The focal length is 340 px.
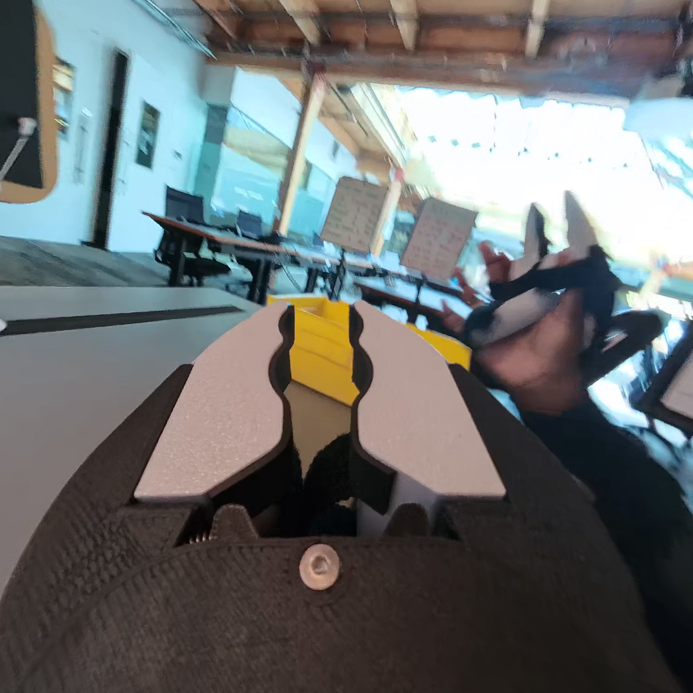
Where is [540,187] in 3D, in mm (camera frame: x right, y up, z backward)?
(2537, 2126, -4664)

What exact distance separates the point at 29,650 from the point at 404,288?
2.152 m

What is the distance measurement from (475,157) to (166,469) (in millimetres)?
5806

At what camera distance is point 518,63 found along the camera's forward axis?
3.450m

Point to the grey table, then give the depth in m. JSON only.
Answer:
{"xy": [46, 408], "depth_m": 0.283}

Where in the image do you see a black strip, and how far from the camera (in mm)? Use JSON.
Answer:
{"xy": [113, 317], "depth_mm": 509}

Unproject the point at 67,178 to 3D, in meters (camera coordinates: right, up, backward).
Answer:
(-3.355, 2.021, -3.788)

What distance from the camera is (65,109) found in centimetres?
351.3

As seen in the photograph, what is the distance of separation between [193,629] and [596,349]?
1.225ft

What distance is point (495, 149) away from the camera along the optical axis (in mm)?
4737

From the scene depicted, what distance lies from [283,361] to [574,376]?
1.054ft

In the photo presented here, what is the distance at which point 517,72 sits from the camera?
3.499 m

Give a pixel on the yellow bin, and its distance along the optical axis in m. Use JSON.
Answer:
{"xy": [319, 353], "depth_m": 0.467}

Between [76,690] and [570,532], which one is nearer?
[76,690]

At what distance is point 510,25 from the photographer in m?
3.430

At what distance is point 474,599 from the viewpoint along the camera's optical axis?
49mm

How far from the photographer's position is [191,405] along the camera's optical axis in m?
0.079

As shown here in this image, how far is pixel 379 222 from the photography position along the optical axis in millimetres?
1609
